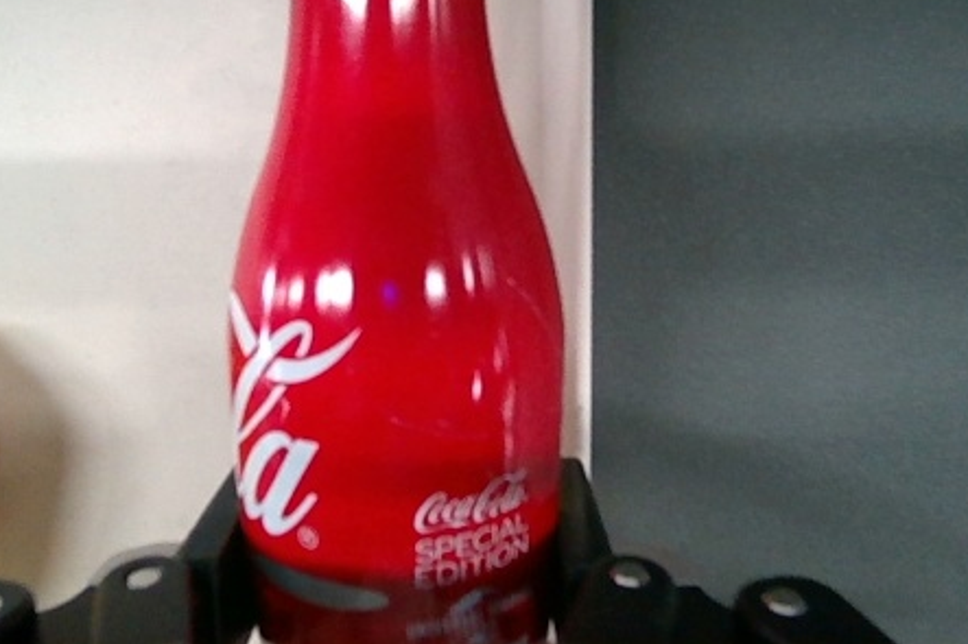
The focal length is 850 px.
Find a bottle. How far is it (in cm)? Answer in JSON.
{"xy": [394, 324], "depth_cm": 10.2}
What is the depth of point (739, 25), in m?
0.173
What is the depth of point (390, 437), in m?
0.104
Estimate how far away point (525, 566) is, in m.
0.115
